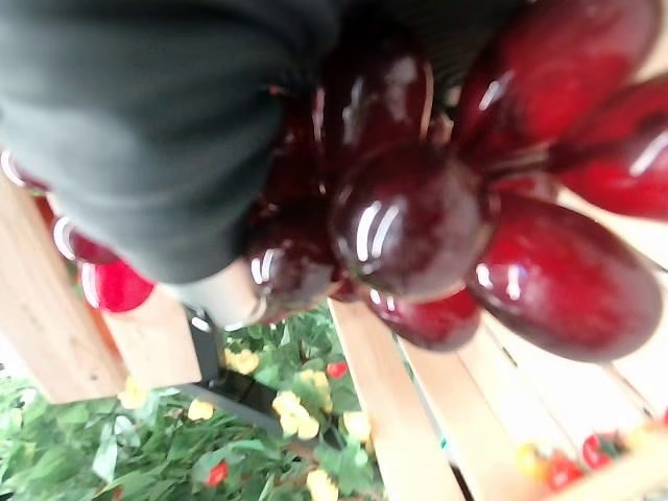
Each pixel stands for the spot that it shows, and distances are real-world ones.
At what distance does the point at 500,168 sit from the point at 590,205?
0.69 inches

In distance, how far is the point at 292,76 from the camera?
2.53 inches

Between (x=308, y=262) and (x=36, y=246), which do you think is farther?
(x=36, y=246)

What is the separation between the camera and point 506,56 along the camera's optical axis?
6.0cm

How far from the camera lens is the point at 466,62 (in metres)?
0.078

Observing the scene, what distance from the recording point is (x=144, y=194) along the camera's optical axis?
0.172ft

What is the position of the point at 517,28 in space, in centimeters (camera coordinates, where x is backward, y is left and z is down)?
(-5.9, -3.6, -4.3)

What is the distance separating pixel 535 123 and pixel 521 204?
15 millimetres

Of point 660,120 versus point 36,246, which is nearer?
point 660,120

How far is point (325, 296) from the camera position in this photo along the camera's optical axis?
0.279 feet

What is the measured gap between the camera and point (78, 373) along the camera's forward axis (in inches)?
6.75

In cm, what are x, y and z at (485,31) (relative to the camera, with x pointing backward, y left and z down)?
(-7.2, -3.7, -5.1)

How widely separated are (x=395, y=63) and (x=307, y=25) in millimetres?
21

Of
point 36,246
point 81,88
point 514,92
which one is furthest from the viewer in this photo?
point 36,246

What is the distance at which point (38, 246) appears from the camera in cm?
13.2

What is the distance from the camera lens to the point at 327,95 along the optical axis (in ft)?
0.233

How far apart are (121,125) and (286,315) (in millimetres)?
57

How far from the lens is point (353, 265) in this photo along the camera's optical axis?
0.064 meters

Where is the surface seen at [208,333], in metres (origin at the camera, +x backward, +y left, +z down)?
(-0.190, 0.063, 0.039)

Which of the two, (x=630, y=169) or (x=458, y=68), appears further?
(x=458, y=68)

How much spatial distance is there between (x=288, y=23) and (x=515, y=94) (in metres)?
0.043

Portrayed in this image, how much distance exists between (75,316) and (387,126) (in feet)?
0.530

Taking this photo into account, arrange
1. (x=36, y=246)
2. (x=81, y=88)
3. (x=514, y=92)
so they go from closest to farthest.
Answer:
(x=81, y=88) → (x=514, y=92) → (x=36, y=246)
